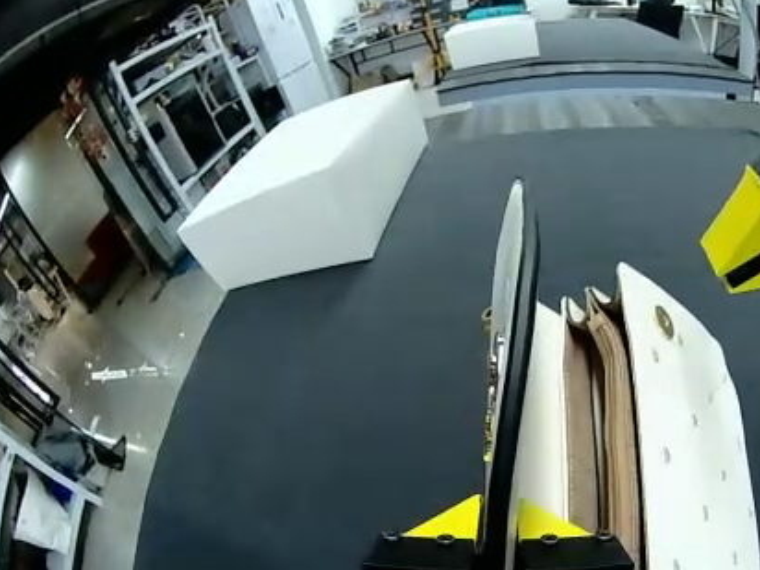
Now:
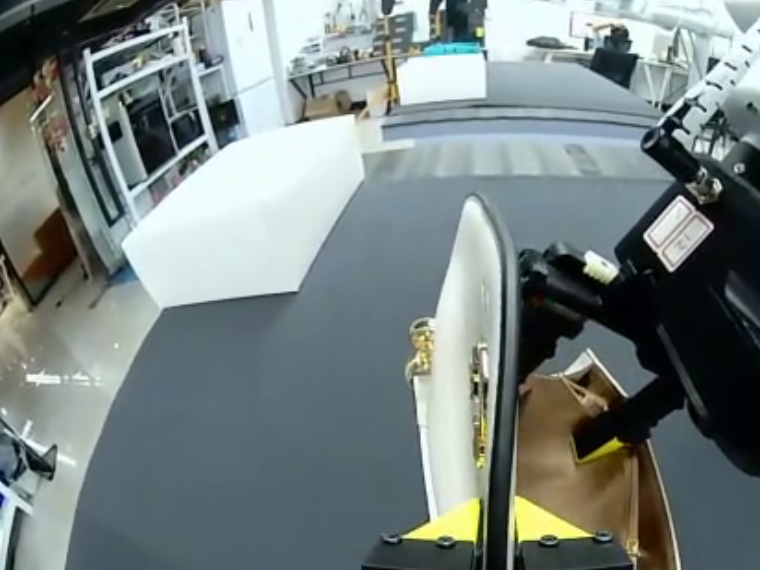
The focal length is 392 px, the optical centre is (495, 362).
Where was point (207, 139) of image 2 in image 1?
[254, 126]
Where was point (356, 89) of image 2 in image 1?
[401, 62]
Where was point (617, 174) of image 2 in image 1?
[689, 123]
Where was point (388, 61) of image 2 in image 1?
[429, 32]
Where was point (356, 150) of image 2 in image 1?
[417, 114]
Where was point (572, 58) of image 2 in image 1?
[617, 13]
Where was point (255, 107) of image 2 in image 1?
[299, 91]
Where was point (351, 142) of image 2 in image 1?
[411, 107]
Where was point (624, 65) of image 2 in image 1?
[671, 17]
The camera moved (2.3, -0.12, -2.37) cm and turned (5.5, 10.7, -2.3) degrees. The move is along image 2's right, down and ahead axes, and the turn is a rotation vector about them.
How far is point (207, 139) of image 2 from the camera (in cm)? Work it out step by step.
Same point in image 1: (254, 126)
Lens distortion: too large to triangulate
Depth by eye ~ 244.3 cm
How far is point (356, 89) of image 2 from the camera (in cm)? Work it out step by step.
Same point in image 1: (401, 62)
Lens distortion: too large to triangulate
Depth by eye ~ 447.4 cm
